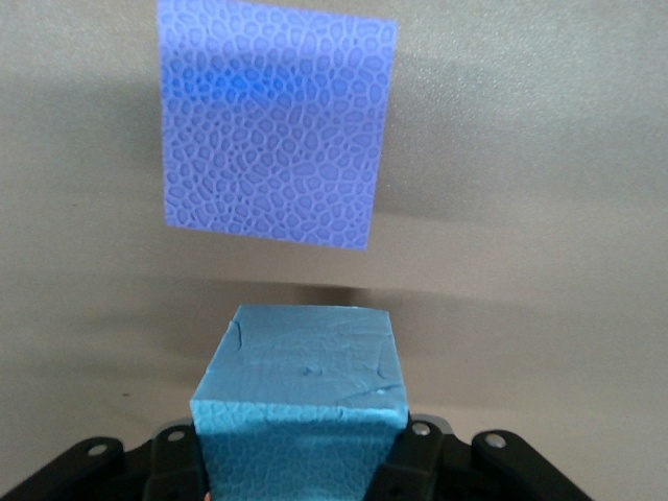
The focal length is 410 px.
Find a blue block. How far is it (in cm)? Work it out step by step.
Pixel: (300, 406)
Endpoints: (191, 403), (406, 403)
Size in pixels = 406 - 191 = 215 px
Physical size ~ 5.8 cm
Depth = focal length * physical size / size in pixels = 410 * 5.8 / 215 = 11.1 cm
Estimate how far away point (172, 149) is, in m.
0.119
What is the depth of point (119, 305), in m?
0.201
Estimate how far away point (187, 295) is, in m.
0.197
